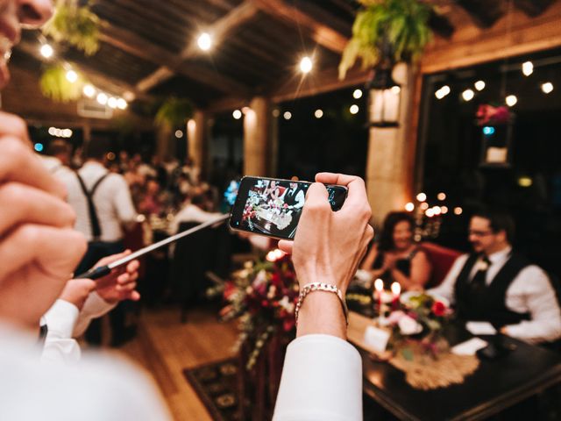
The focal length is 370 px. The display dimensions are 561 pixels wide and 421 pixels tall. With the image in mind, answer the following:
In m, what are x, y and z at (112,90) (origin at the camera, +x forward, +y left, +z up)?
(10.43, 4.69, 3.34)

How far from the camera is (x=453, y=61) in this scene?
354 cm

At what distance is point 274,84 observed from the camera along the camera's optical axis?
6352 mm

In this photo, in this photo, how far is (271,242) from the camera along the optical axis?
341 cm

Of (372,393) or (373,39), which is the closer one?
(372,393)

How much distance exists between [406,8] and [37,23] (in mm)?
2750

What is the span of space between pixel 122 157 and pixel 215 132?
2438mm

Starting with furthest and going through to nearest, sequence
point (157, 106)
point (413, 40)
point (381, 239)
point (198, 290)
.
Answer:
point (157, 106), point (198, 290), point (381, 239), point (413, 40)

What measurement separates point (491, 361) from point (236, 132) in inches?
313

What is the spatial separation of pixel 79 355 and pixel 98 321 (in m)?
2.87

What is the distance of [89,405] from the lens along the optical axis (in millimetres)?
304

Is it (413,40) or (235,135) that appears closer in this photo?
(413,40)

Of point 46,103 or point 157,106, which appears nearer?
point 157,106

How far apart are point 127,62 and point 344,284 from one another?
10004 mm

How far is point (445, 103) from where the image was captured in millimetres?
3828

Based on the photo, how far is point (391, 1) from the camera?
265 cm

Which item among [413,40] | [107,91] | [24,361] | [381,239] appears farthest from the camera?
[107,91]

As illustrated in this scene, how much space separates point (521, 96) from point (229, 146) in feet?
23.5

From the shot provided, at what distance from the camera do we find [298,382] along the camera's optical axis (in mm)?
524

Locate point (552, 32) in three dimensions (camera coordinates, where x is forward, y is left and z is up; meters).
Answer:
(2.82, -2.06, 1.35)

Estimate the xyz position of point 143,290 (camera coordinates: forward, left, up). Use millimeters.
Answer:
(4484, 1647, -963)

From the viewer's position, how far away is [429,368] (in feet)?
5.82

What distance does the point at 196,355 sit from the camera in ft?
11.5
